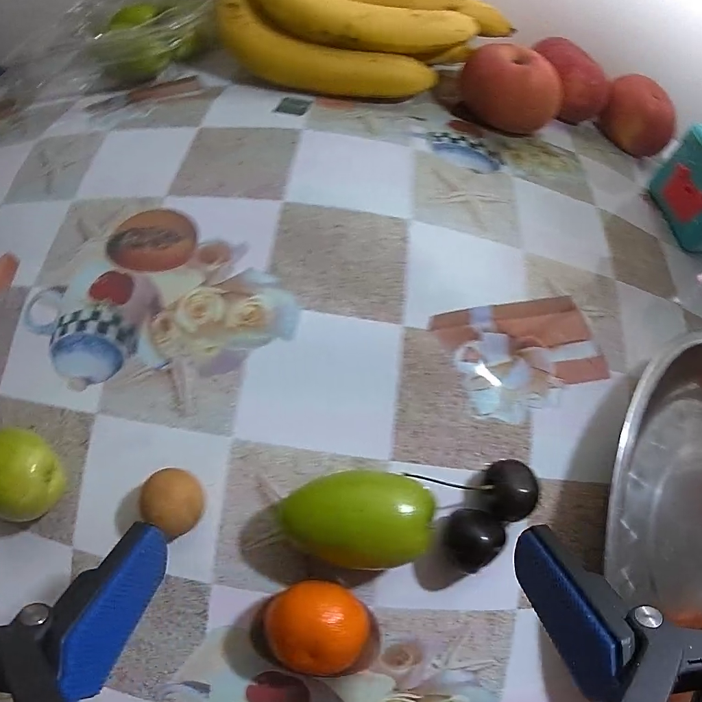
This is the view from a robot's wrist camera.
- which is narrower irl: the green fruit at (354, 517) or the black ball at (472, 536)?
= black ball
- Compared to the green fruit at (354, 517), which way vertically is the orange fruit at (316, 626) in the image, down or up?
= down
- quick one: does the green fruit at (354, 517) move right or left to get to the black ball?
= right
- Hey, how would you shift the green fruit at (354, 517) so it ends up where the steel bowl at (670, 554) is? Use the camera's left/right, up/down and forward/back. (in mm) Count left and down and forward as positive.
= -182, 48, 34
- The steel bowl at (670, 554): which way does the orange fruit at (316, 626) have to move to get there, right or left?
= right
